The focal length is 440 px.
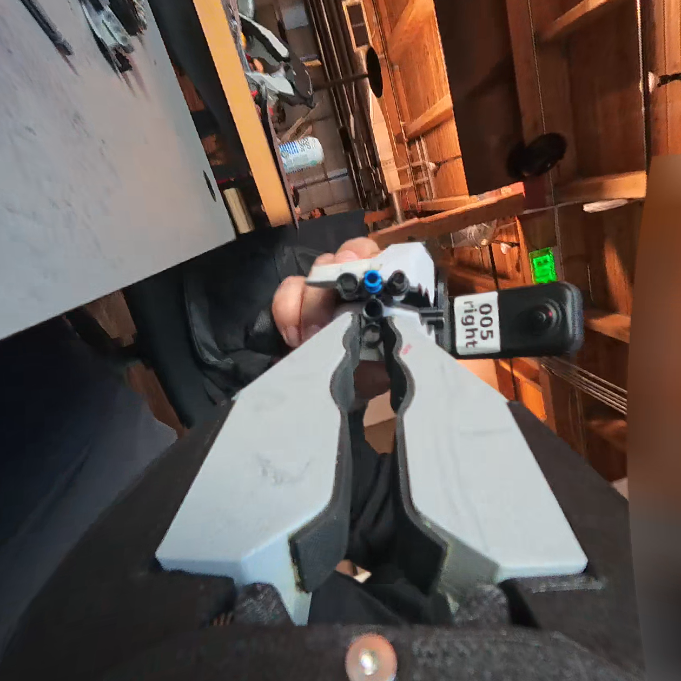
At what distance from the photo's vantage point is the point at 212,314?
1.017 meters

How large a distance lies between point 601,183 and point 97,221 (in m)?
4.120

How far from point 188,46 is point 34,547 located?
1.955 ft

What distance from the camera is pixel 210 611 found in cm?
5.9

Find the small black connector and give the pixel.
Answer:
(374,309)

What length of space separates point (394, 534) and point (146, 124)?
383 millimetres

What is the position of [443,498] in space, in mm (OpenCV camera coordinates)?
(18, 27, 71)

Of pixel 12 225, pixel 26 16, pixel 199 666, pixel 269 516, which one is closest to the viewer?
pixel 199 666

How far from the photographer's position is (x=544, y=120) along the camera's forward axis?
12.615 ft

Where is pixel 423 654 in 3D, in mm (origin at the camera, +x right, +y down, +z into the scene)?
(10, 37, 48)

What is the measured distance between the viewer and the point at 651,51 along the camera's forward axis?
2956mm

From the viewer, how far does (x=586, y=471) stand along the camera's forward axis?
74mm

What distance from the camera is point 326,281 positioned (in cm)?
19.9

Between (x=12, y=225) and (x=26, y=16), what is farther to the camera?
(x=26, y=16)

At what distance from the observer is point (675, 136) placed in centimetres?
290.7

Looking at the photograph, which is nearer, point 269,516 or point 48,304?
point 269,516

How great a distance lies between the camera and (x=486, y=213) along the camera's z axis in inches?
159.18

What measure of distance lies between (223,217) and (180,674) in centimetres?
54.3
